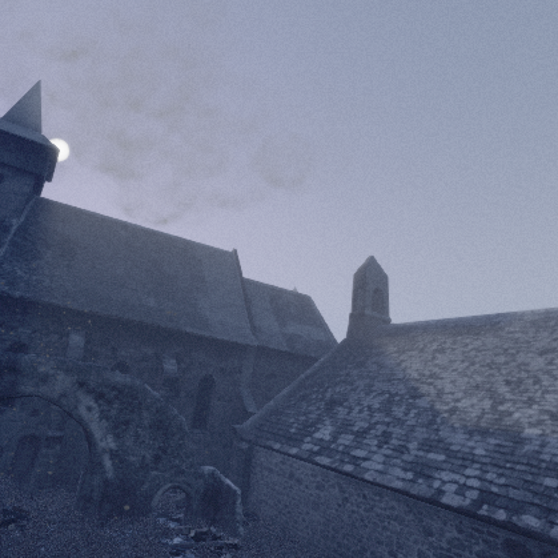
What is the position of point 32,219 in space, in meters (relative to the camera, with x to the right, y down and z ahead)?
(-12.79, -3.11, 20.80)

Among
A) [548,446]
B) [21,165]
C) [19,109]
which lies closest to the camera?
[548,446]

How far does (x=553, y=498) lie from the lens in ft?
32.4

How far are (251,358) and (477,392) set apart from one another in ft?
37.9

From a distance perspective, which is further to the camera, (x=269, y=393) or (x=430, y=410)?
(x=269, y=393)

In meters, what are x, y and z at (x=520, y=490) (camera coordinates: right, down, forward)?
(5.26, 4.62, 10.43)

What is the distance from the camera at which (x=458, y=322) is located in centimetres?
1946

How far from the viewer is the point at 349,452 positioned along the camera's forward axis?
48.9 ft

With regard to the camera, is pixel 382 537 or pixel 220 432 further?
pixel 220 432

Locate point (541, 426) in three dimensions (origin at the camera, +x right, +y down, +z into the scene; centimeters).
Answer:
(654, 366, 1177)

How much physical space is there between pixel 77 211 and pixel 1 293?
7917mm

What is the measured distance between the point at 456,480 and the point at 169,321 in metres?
13.7

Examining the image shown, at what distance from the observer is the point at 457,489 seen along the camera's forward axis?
11.3m

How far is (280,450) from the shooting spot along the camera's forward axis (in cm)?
1724

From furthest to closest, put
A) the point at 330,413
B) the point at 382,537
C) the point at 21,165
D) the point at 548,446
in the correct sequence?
the point at 21,165 > the point at 330,413 > the point at 382,537 > the point at 548,446

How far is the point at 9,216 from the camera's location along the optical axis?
19.8 metres

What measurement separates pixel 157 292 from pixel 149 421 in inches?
321

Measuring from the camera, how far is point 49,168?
23.1 metres

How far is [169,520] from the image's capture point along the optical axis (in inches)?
626

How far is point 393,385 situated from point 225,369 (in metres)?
8.57

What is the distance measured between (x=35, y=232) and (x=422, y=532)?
19949 millimetres

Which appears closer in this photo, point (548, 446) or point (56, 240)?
point (548, 446)

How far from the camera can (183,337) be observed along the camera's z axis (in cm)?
2109
